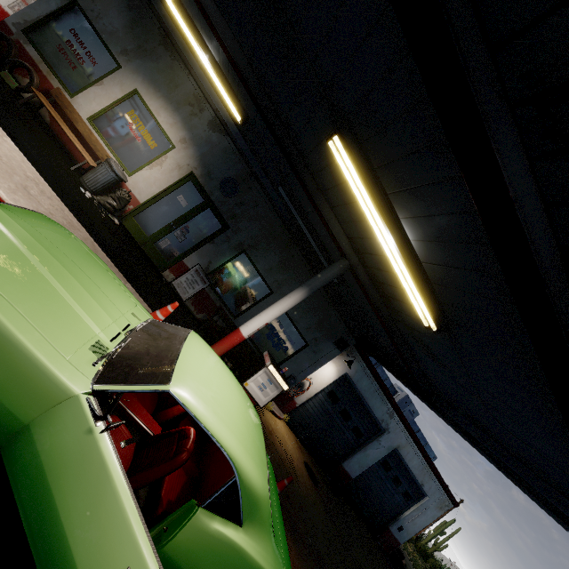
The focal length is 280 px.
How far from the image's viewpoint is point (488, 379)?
3912mm

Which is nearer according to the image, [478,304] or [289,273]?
[478,304]

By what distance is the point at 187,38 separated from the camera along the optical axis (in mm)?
7195

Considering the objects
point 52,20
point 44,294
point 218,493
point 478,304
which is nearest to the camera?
point 44,294

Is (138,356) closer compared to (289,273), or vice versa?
(138,356)

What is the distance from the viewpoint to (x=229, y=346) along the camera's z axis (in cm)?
551

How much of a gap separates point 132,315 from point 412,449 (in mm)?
14074

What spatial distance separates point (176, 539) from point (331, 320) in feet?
26.8

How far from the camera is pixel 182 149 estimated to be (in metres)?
8.22

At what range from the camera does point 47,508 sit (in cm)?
179

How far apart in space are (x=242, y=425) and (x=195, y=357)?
0.86 m

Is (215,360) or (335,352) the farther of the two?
(335,352)

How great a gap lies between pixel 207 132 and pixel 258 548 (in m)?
9.08

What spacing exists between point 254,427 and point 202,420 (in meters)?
1.06

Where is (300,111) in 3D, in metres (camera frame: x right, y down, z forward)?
(0.23, -2.50, 4.12)

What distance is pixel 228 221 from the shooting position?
8805 mm

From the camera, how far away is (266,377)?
5.57 m

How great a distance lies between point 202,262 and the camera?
8.89 meters

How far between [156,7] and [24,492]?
33.6 feet

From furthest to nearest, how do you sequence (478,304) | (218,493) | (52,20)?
(52,20), (478,304), (218,493)

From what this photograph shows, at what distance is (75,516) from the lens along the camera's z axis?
176 cm

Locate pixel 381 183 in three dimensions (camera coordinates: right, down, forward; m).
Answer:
(1.15, -1.19, 3.37)

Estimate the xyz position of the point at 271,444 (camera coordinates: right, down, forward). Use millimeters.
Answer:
(-376, 4658, 8305)
